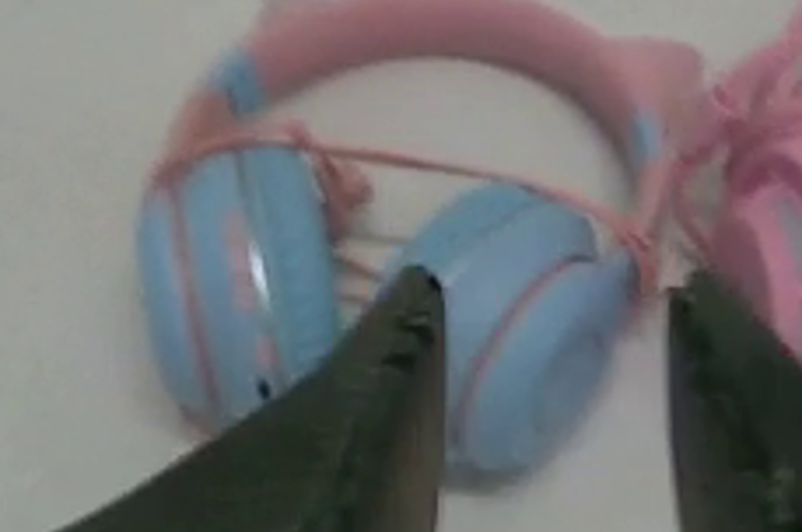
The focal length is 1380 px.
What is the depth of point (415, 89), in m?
0.515
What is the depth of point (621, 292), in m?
0.410
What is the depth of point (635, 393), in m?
0.442
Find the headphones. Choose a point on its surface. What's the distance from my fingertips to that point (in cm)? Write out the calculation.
Where the fingertips would meet: at (555, 303), depth ≈ 14.9 cm
Headphones: at (250, 201), depth ≈ 40.1 cm
Forward = object depth - fingertip depth = 40.1 - 14.9 = 25.2 cm
Right of the fingertips ≈ -9.2 cm
Down from the fingertips ≈ 1.0 cm
Distance = √(forward² + right² + down²) = √(25.2² + (-9.2)² + 1.0²) = 26.8 cm
